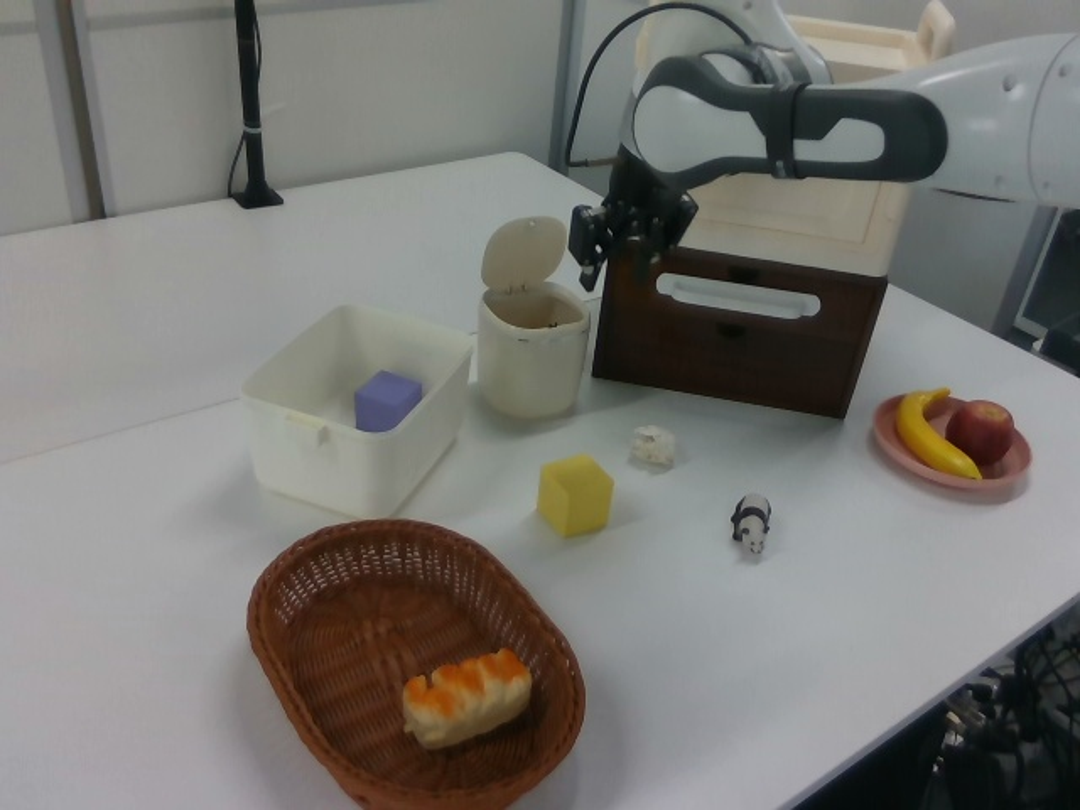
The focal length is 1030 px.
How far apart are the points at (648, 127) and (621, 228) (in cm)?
22.8
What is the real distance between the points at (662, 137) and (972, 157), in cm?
23.1
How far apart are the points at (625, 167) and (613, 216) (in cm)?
5.3
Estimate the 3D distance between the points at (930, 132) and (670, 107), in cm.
20.0
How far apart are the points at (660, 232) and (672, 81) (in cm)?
27.7
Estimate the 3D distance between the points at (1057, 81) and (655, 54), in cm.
36.3
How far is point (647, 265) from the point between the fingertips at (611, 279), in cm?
4.1
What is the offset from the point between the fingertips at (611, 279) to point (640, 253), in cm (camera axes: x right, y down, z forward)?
3.0, -2.7, -0.6
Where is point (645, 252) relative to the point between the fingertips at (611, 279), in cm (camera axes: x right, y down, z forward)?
3.5, -2.7, -1.4
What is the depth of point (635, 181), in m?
0.981
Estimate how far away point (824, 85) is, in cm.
84.2
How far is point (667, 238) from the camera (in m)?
1.095
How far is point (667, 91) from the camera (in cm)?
79.3
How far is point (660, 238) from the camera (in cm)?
106.8
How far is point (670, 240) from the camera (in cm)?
108.9
